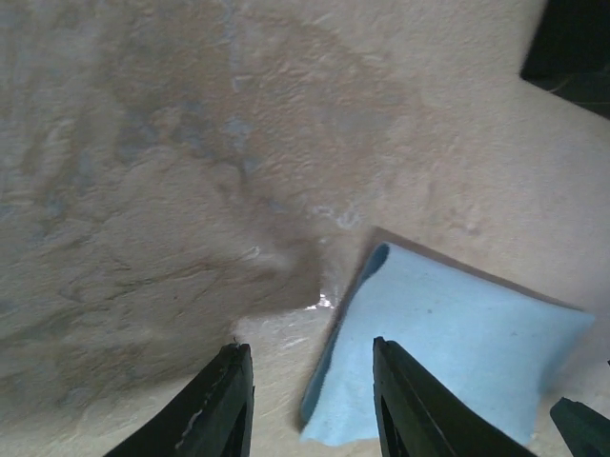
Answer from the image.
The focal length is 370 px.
Q1. Tell me the distance from the camera to the surface at (415,189). (in inches) Round it.
A1. 4 in

Q2. Which is closer to the camera if you compare the surface at (343,274) and the surface at (237,91)?
A2. the surface at (237,91)

Q3. distance from camera to the surface at (249,94)? (in inches) Round it.
A3. 3 in

Q4. How far into the scene is the surface at (498,178), counting from the camera? (in inches) Round it.
A4. 5 in

Q5. What distance separates the surface at (545,22) from the surface at (382,295)? (in inches) Round it.
A5. 4 in

Q6. Need depth of the surface at (545,22) from the camera. (in inches) Round it.
A6. 4 in

